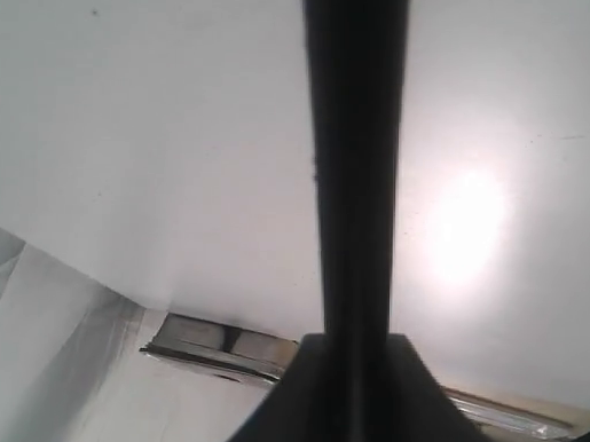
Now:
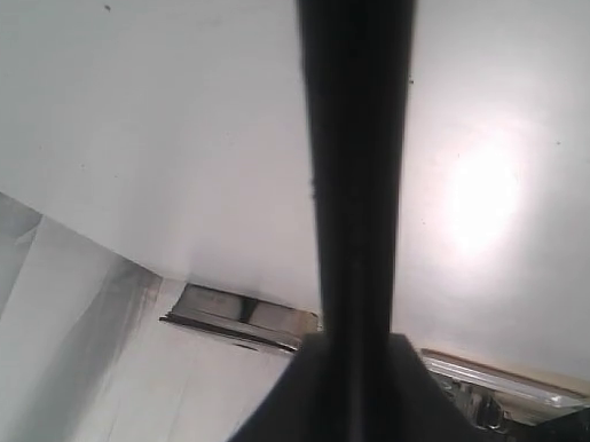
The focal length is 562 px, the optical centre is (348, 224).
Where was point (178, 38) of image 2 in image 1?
[172, 44]
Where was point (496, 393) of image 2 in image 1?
[482, 426]
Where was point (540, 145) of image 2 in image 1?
[518, 146]
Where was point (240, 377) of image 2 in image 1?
[222, 414]
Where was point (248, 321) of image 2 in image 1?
[230, 350]
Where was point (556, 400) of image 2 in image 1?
[542, 431]
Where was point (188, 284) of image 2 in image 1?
[169, 314]
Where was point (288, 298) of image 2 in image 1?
[272, 325]
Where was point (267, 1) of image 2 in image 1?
[259, 4]
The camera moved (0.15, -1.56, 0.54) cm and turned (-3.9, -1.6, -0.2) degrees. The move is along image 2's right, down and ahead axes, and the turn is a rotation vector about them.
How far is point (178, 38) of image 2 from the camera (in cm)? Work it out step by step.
In image 1: (172, 44)
Lens distortion: small
Corrected for the turn = (172, 44) rotated by (3.9, 1.6, 0.2) degrees = (186, 2)
Parallax in y = 2 - 38 = -36 px
Pixels from centre = 2 - 224 = -222 px
Depth = (focal length * move down - pixels from centre * move ahead) / parallax = (562 * (-1.56) - (-222) * 0.54) / (-36) = (-876.72 - (-119.88)) / (-36) = -756.84 / (-36) = 21.0 cm
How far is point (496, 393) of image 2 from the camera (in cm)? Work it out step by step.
In image 1: (482, 426)
Lens distortion: small
Corrected for the turn = (482, 426) rotated by (3.9, 1.6, 0.2) degrees = (495, 385)
Parallax in y = 385 - 393 = -8 px, too small to triangulate
Estimated depth: about 125.7 cm
